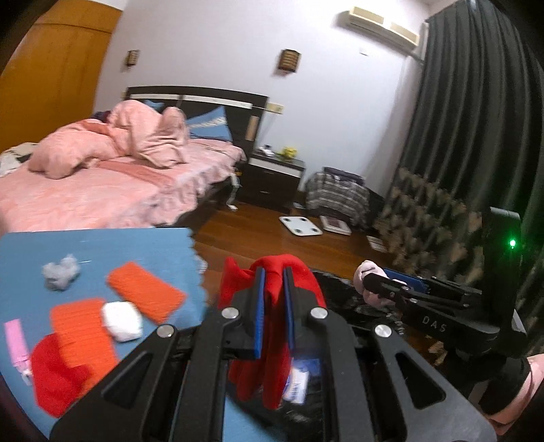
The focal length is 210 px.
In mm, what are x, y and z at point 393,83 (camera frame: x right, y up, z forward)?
(1308, 1524, 1619)

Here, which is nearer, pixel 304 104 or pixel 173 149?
pixel 173 149

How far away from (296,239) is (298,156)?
95.2cm

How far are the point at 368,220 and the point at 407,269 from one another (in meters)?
0.818

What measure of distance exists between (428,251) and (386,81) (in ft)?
5.918

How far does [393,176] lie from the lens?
1.813 metres

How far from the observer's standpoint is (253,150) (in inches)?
76.21

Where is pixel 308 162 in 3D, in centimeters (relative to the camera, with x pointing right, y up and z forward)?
(35.7, 64.0, 209.8)

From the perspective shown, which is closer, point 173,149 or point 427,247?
point 173,149

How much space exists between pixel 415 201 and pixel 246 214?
4.705 ft

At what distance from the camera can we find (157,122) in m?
1.008

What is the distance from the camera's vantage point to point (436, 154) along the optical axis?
1172mm

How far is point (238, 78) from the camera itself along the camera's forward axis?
1.801 m

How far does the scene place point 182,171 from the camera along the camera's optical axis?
1017 mm

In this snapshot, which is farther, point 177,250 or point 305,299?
point 177,250

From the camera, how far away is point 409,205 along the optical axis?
4.922ft

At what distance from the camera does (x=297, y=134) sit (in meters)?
1.998

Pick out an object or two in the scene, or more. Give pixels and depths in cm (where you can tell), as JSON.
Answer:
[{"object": "grey crumpled wad", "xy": [61, 272]}, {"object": "pink strip", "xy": [15, 343]}, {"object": "blue table", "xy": [102, 248], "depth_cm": 31.3}, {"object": "white wad", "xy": [122, 321], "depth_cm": 18.4}, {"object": "red garment", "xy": [269, 367], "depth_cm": 9.1}]
